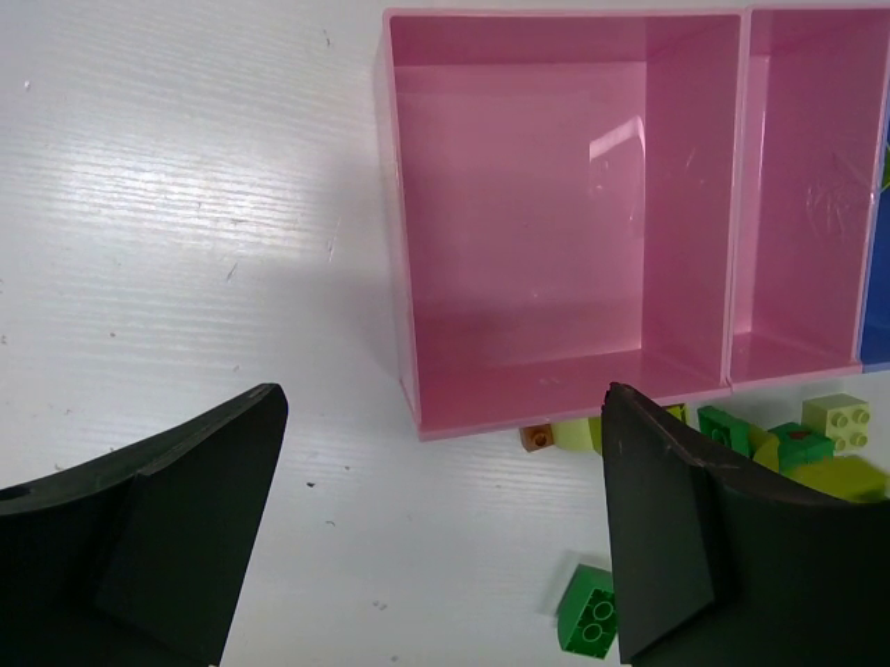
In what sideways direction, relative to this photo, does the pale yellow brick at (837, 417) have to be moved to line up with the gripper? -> Left
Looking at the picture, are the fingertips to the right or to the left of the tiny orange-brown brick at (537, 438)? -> Left
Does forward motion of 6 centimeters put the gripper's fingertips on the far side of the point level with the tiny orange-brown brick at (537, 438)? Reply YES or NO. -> NO
